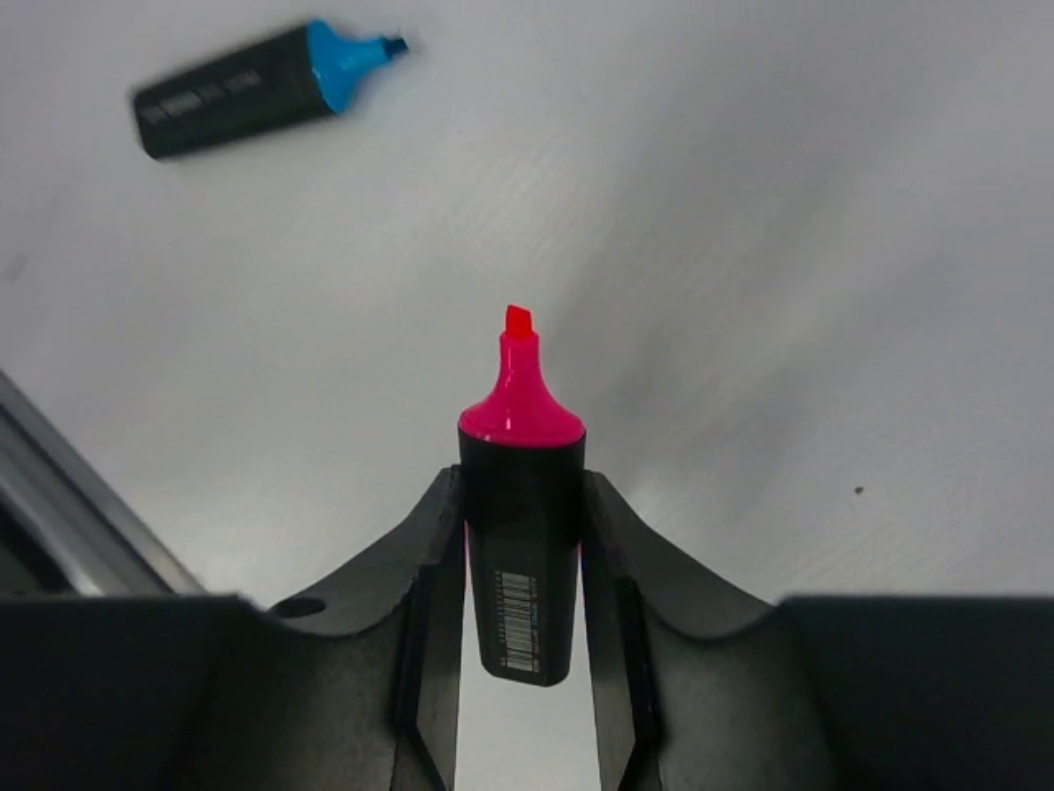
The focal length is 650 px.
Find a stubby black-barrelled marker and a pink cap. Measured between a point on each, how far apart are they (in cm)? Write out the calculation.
Stubby black-barrelled marker: pixel (293, 78), depth ≈ 19.5 cm
Pink cap: pixel (521, 416), depth ≈ 13.1 cm
Offset across the image ≈ 12.4 cm
Depth offset = 19.5 − 13.1 = 6.4 cm
Distance = √(offset across the image² + depth offset²) = √(12.4² + 6.4²) = 14.0 cm
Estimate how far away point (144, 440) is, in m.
0.26
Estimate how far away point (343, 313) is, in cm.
22.2
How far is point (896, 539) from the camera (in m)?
0.19
